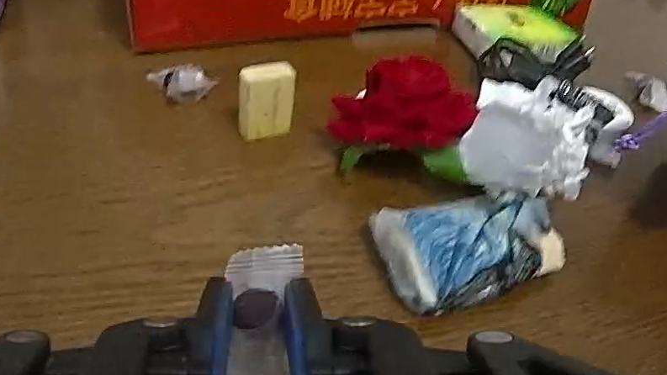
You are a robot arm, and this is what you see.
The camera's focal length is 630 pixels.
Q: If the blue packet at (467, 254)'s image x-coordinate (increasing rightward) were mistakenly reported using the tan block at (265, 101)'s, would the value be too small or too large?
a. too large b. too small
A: b. too small
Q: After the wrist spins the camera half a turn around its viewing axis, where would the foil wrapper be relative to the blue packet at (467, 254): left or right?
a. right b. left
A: a. right
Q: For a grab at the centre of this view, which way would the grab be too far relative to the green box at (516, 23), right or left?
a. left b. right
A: a. left
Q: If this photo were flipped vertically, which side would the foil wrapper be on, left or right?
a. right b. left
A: b. left
